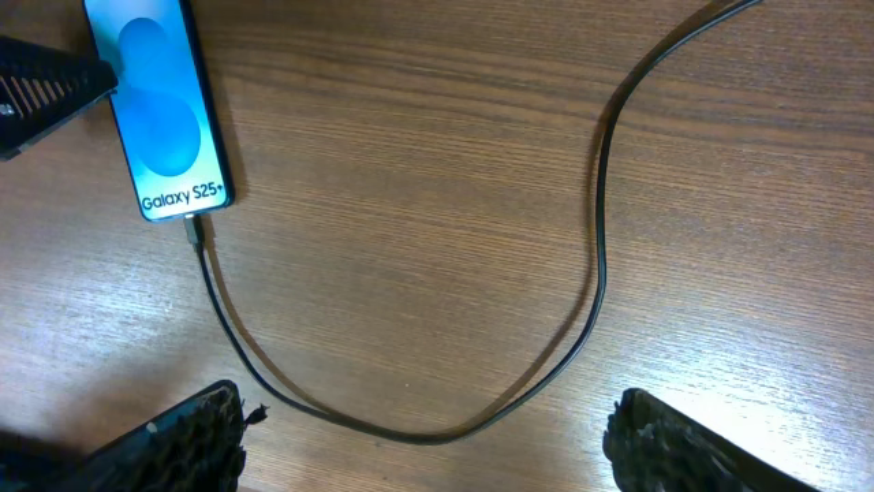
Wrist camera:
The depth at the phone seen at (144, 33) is twenty-nine centimetres.
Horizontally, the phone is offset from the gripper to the left.
